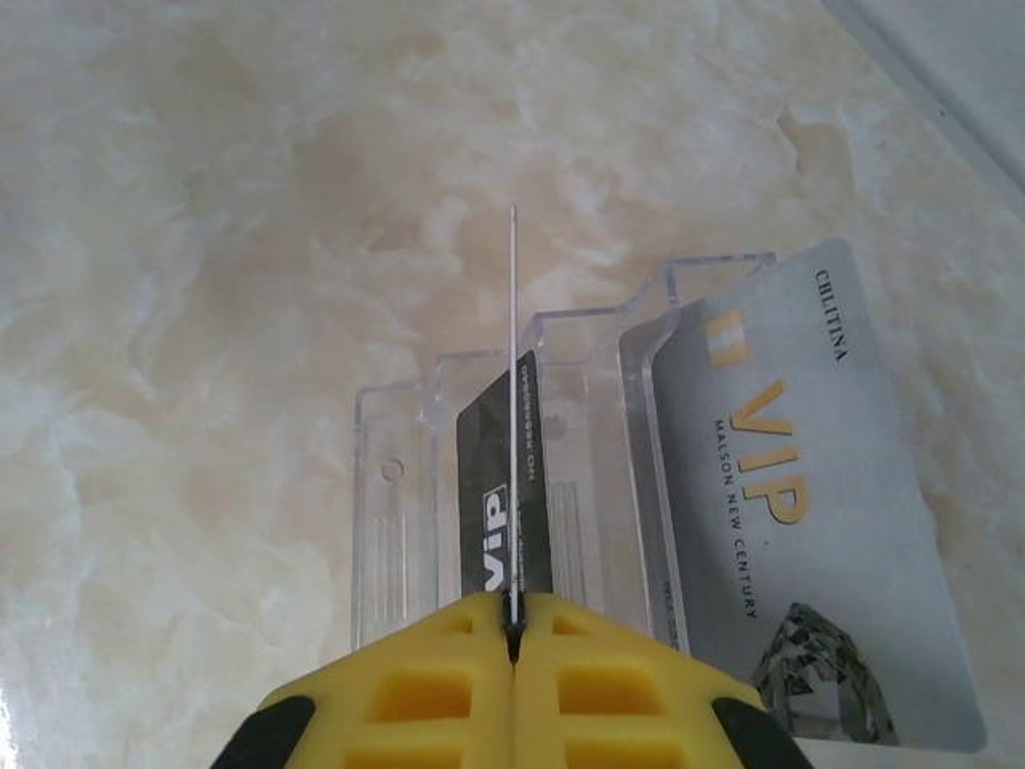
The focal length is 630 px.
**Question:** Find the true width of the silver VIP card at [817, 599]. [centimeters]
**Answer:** Around 5 centimeters

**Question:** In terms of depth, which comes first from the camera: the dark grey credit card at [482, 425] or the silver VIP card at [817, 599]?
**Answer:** The silver VIP card

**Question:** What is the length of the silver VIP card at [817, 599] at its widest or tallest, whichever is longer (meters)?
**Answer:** Around 0.08 meters

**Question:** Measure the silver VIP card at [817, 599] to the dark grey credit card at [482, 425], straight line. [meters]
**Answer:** Around 0.09 meters

